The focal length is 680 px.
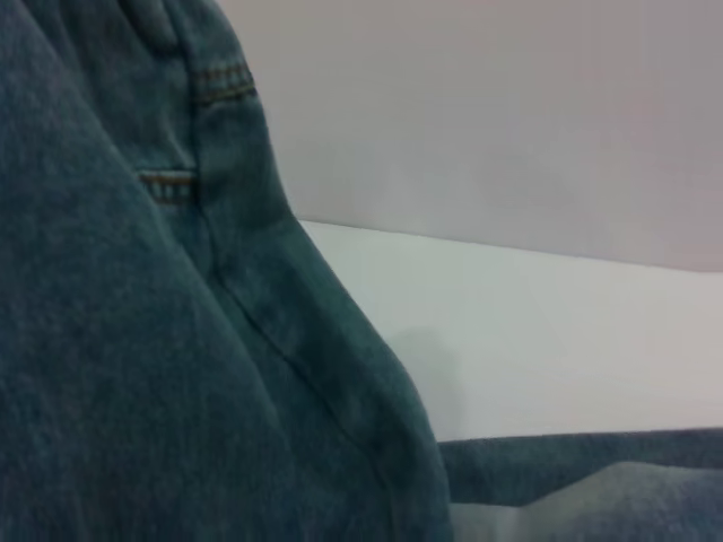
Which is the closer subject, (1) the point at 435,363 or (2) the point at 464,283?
(1) the point at 435,363

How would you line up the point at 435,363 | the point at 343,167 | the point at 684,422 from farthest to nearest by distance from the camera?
1. the point at 343,167
2. the point at 435,363
3. the point at 684,422

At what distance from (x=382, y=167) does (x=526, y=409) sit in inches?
8.35

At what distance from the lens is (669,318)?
345 millimetres

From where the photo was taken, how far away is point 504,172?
40.4 cm

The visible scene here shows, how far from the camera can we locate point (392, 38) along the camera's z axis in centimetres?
39.9

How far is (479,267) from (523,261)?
0.027 m

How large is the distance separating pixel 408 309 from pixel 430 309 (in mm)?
13

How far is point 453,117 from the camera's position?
1.324ft

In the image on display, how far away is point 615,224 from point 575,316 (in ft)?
0.199

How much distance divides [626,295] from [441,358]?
0.109m

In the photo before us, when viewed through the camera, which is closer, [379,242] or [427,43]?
[427,43]

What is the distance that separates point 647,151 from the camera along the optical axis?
35.1cm

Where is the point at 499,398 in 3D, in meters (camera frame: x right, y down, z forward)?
(0.058, 0.056, 0.308)

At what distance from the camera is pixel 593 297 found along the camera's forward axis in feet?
1.226

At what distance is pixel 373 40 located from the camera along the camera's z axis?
407 millimetres

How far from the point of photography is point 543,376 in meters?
0.319

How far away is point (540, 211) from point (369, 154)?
120mm

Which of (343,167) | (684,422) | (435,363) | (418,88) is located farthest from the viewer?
(343,167)

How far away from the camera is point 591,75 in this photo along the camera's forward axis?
346 mm

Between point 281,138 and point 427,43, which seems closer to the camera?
point 427,43

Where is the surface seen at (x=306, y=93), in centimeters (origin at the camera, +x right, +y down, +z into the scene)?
(-4.3, -12.0, 45.7)

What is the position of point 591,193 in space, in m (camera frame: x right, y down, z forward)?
(0.122, -0.044, 0.379)
